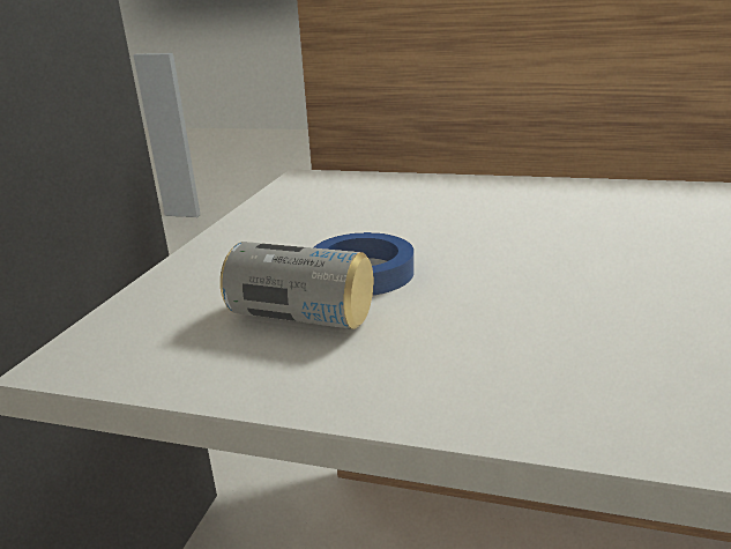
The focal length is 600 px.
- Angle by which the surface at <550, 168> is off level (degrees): 90 degrees
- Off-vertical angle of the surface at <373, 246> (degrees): 0 degrees
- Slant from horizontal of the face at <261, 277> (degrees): 59 degrees
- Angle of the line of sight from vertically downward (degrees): 65 degrees
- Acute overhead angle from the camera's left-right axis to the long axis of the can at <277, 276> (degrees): 19 degrees
